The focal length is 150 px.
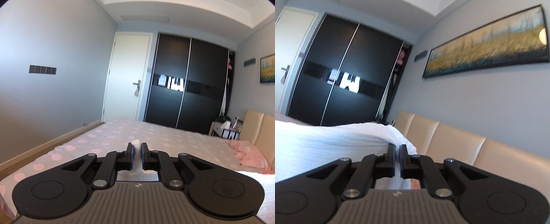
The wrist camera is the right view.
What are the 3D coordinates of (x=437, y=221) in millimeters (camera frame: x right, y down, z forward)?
(9, 36, 43)

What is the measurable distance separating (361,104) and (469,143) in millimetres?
2164

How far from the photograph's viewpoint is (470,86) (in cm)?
107.5

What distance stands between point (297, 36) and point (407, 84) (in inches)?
85.28

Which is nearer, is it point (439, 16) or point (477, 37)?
point (477, 37)

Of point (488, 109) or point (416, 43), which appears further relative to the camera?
point (416, 43)

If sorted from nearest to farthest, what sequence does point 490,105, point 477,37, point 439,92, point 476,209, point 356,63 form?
point 476,209, point 490,105, point 477,37, point 439,92, point 356,63

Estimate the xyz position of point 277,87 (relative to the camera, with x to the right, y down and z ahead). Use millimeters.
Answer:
(-2295, -414, 1953)

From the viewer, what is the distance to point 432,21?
2152mm

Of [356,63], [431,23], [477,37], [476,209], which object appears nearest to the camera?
[476,209]

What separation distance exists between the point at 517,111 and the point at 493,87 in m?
0.256

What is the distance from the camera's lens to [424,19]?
2.184m

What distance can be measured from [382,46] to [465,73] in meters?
1.952

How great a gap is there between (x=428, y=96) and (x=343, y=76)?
1606 mm

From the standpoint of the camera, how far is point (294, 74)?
2.060 metres

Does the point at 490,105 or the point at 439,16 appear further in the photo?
the point at 439,16

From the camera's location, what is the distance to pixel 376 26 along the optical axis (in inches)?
99.15

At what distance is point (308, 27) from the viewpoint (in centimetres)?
203.7

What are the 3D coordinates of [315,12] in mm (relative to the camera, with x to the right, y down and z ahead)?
(-1706, -1813, 2042)

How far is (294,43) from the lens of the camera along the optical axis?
1985 millimetres

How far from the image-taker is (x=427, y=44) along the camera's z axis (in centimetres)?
218.7

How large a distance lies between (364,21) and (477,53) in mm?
2240

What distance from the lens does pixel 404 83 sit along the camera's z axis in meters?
2.516
